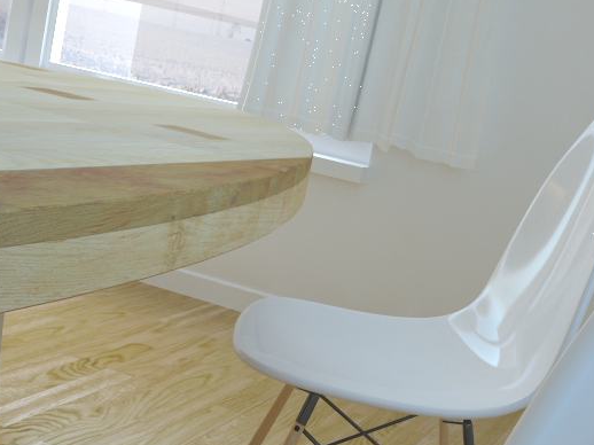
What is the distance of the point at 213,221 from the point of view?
892 millimetres

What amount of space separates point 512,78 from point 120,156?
2091mm

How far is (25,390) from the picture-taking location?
2.32 m

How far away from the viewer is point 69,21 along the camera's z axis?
358cm

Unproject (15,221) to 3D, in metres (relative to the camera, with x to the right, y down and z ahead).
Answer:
(-0.17, 0.00, 0.64)

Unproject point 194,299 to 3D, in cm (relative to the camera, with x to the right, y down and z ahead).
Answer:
(-33, 25, 331)

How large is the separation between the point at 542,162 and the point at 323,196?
69 cm

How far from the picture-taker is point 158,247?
2.64 ft

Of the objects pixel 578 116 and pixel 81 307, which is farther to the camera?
pixel 81 307

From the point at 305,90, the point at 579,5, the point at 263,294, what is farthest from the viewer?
the point at 263,294

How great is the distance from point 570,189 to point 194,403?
1.24 m

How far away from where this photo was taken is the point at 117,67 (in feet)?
11.5

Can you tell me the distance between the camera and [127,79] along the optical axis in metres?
3.48

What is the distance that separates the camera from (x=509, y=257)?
5.10 feet

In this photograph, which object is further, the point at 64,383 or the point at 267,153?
the point at 64,383

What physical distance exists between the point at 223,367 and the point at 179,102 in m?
1.14

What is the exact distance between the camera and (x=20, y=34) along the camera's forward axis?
11.9 ft

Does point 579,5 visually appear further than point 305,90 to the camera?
No

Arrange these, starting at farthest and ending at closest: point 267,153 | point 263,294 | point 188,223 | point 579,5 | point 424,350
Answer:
point 263,294, point 579,5, point 424,350, point 267,153, point 188,223

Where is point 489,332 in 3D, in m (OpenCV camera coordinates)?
(0.29, 0.16, 1.51)

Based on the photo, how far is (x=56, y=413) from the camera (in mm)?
2220

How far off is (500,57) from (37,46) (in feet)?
5.45

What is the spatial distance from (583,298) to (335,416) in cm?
138
